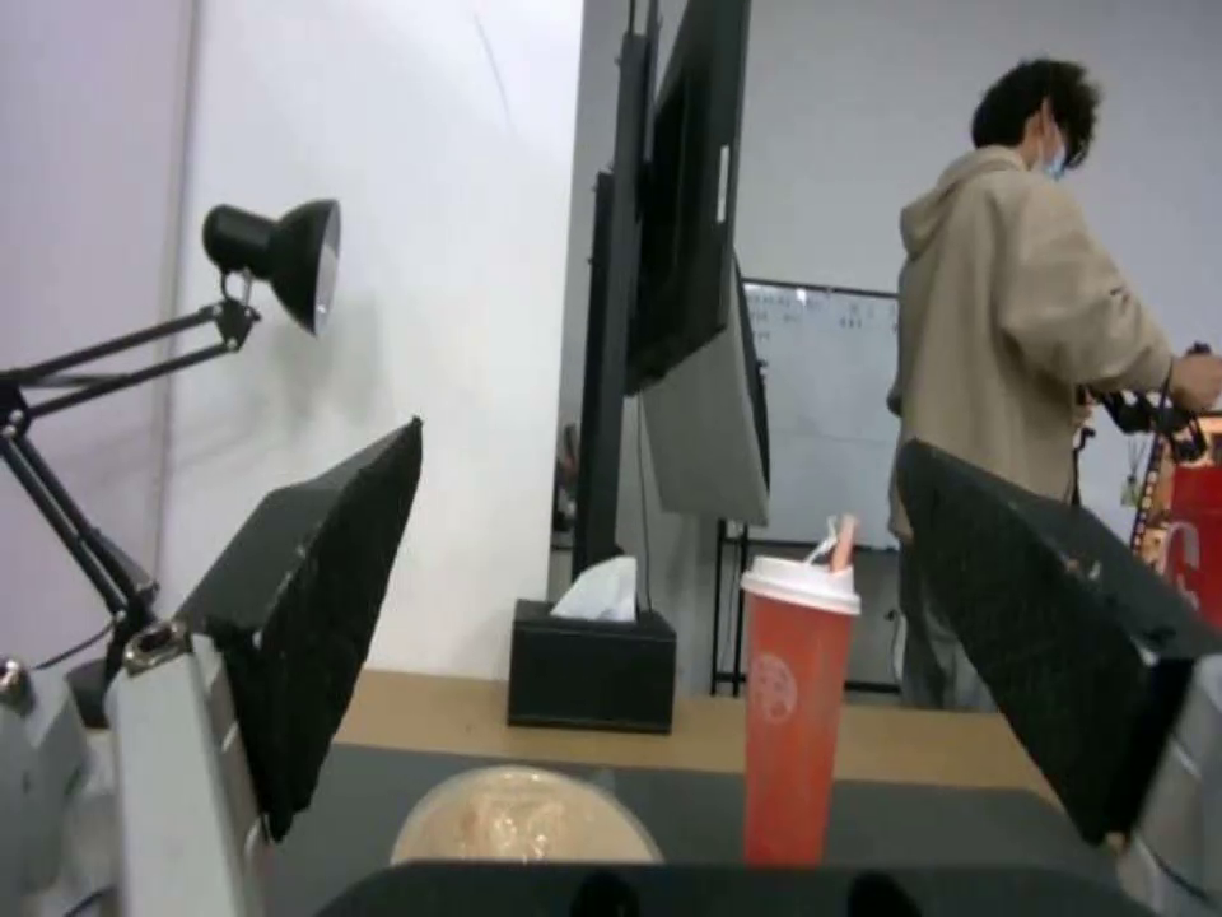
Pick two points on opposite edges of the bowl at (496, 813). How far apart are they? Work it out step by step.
Actual span ≈ 14.2 cm
Opposite edges: (408, 815), (632, 812)
Apparent span = √((632 − 408)² + (815 − 812)²) = 224 px
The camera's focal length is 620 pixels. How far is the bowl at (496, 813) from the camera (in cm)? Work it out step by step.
Distance = focal length × actual span ÷ apparent span = 620 × 14.2 ÷ 224 = 39.3 cm
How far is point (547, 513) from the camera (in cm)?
87.5
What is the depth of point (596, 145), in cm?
304.9
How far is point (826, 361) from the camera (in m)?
2.78
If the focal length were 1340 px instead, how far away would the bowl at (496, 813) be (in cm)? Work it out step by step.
Distance = focal length × actual span ÷ apparent span = 1340 × 14.2 ÷ 224 = 84.9 cm
